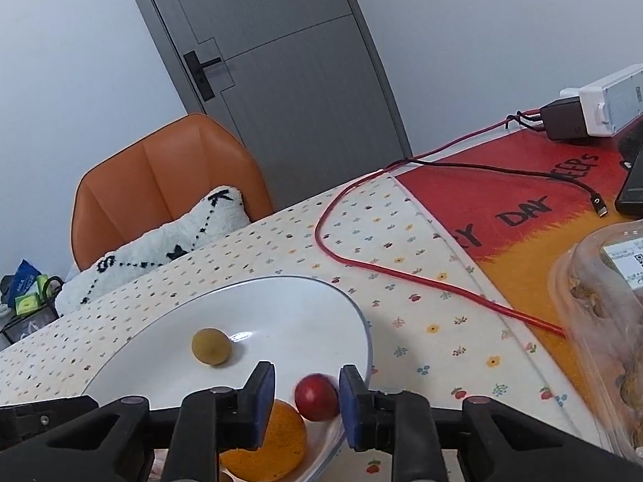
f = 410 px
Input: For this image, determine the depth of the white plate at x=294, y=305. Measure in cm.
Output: Around 26.7 centimeters.
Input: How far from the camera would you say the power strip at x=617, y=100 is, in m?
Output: 0.299 meters or so.
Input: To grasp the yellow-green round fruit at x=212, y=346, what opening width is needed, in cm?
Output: 2.9 centimeters
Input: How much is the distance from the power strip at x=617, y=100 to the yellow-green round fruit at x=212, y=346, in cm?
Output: 44.6 centimeters or so.
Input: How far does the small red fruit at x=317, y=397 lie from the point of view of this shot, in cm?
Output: Roughly 18.2 centimeters.
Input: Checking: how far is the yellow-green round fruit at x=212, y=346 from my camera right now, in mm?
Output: I'd estimate 271 millimeters.
